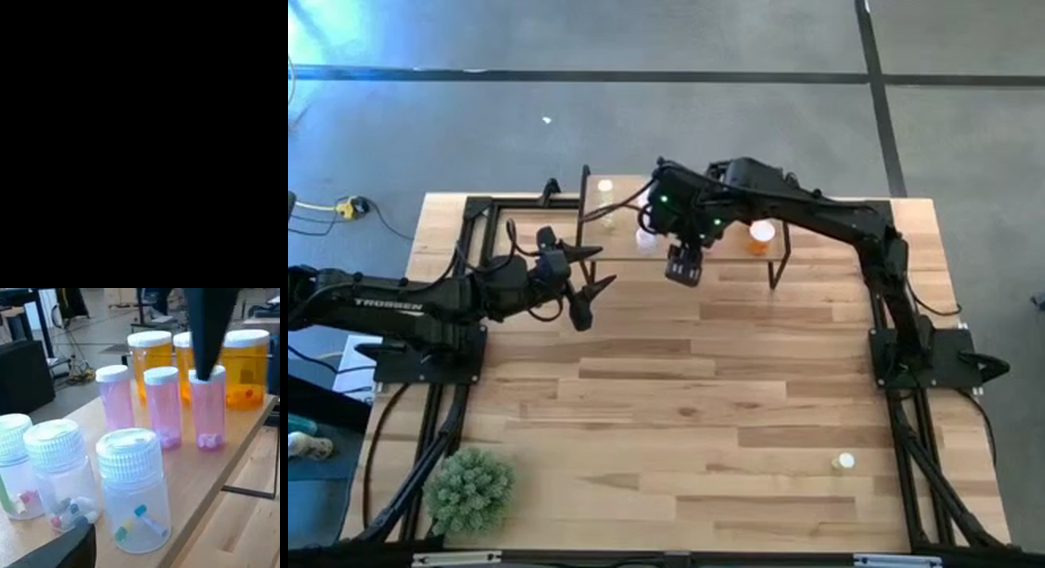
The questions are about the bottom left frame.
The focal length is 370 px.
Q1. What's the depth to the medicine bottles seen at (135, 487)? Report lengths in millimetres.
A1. Somewhere near 186 mm.

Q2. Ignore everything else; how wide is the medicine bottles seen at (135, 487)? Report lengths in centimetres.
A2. Maybe 3.4 cm.

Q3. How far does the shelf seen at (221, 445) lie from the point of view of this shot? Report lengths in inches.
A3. It's roughly 11.6 in from the lens.

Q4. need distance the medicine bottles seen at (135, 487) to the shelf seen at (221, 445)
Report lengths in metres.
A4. ~0.129 m

